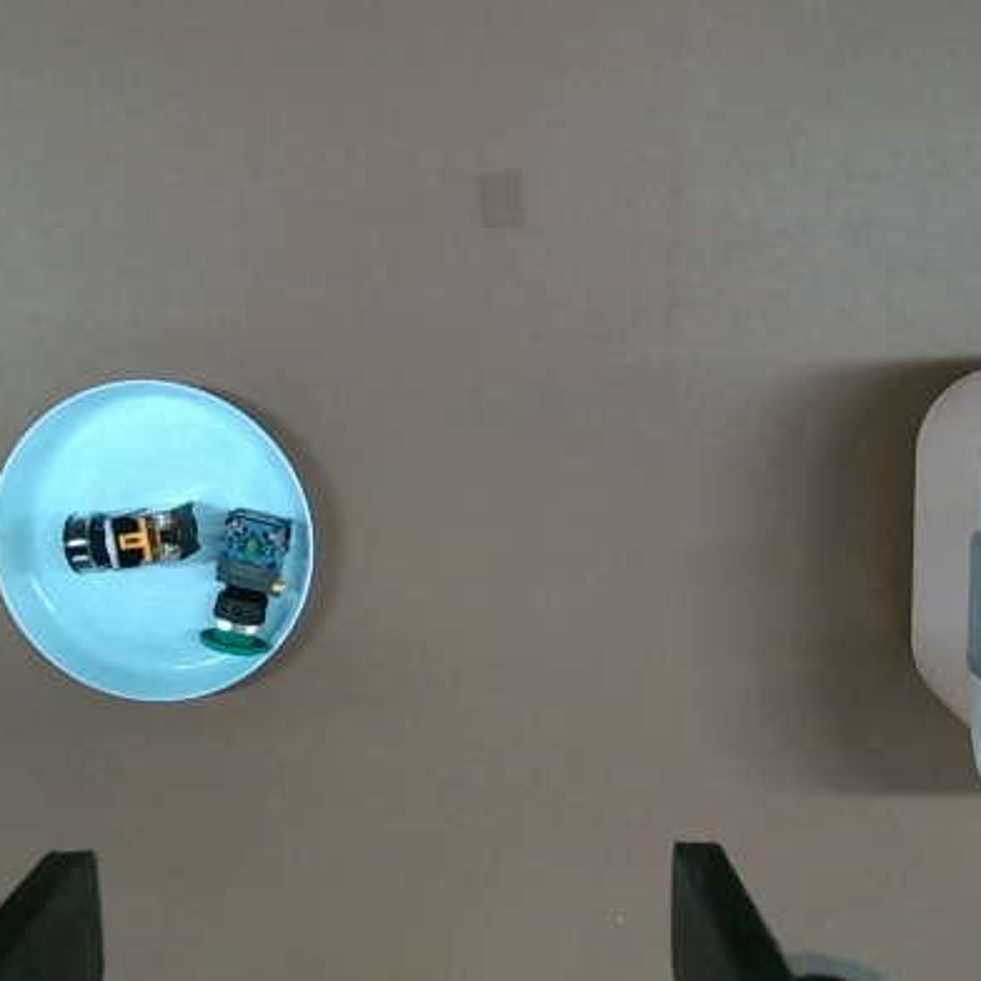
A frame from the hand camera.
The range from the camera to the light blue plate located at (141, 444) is 555 millimetres.
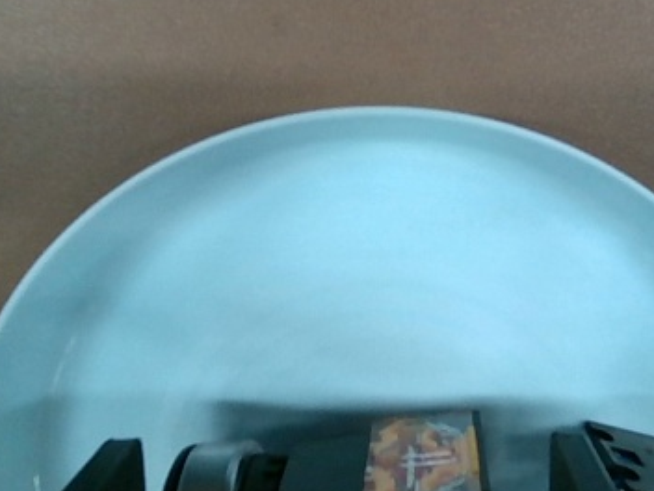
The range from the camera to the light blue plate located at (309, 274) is 162 millimetres.
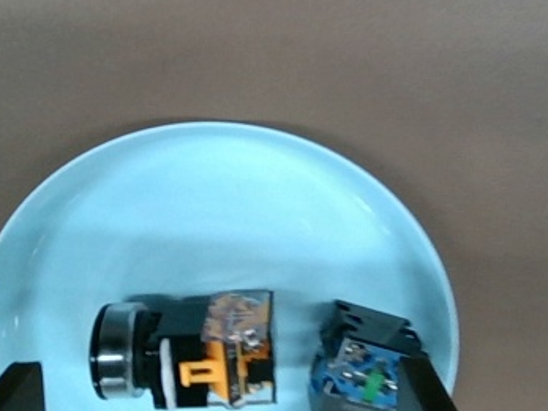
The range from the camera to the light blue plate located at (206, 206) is 238 millimetres.
